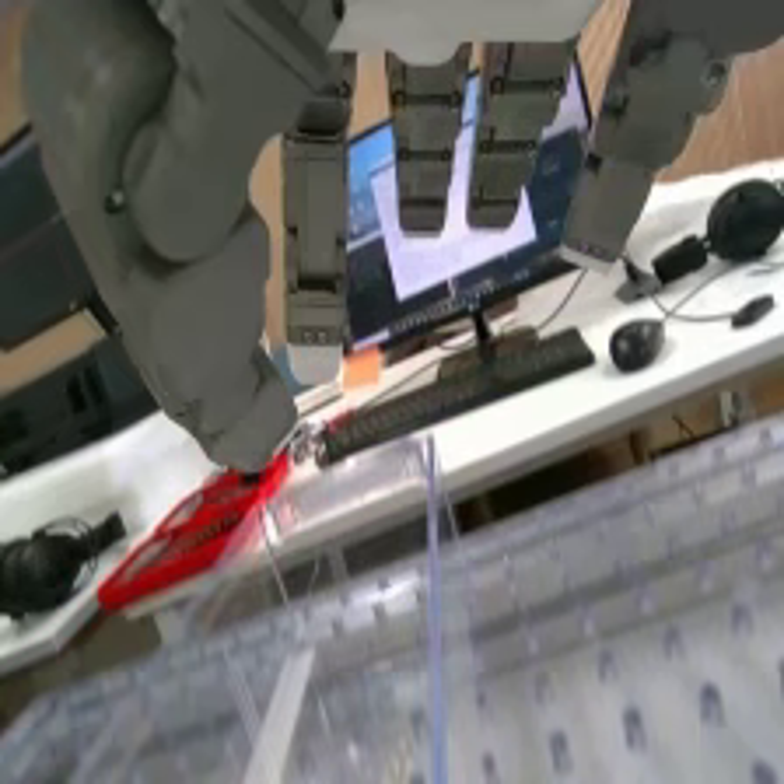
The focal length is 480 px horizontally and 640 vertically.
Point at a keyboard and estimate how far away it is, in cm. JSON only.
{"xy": [502, 372], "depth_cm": 77.1}
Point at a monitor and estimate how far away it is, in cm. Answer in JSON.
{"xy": [400, 288], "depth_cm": 94.0}
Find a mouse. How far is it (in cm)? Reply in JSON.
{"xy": [635, 344], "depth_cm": 60.2}
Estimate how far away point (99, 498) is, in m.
0.876
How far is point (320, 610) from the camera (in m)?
0.272
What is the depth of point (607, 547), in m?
0.236
